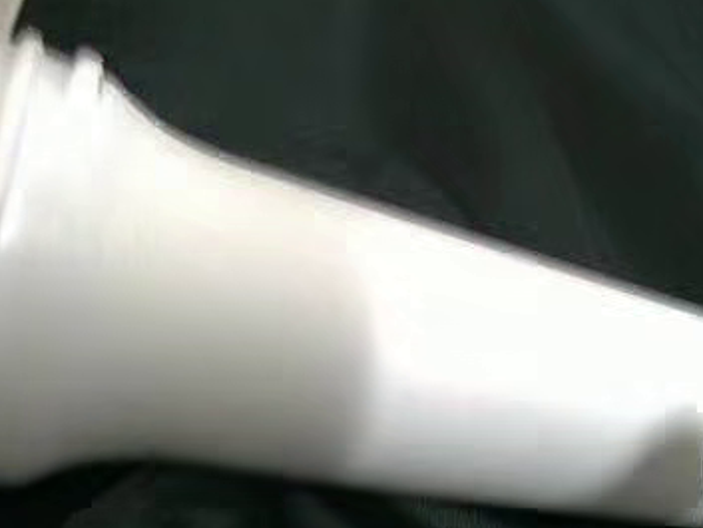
<question>Are the camera and the spot at column 22, row 369 separated by more than 10 cm? Answer in JSON.</question>
<answer>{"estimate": false}</answer>
<question>What's the z-distance of the spot at column 273, row 505 from the camera (centimeters)? Answer in JSON.</question>
<answer>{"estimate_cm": 9.9}</answer>
<question>How far off is the leg seen at column 369, row 367 from whoever took this picture (centimeters)? Answer in JSON.</question>
<answer>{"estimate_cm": 9.0}</answer>
<question>Need the closer of the spot at column 668, row 190 and the spot at column 58, row 333 to the camera. Answer in JSON.</question>
<answer>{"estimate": "spot at column 58, row 333"}</answer>
<question>Can you measure the leg seen at column 369, row 367 to the spot at column 22, row 369 (centimeters)? Answer in JSON.</question>
<answer>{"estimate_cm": 3.5}</answer>
<question>Please tell me the depth of the spot at column 94, row 208 as seen from the camera. [centimeters] Answer in JSON.</question>
<answer>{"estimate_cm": 7.5}</answer>
<question>From the spot at column 668, row 190, how far is the spot at column 94, row 208 (centimeters)? Answer in JSON.</question>
<answer>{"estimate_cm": 15.0}</answer>
<question>What is the depth value of the spot at column 245, row 196 (centimeters)? Answer in JSON.</question>
<answer>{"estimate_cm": 8.7}</answer>
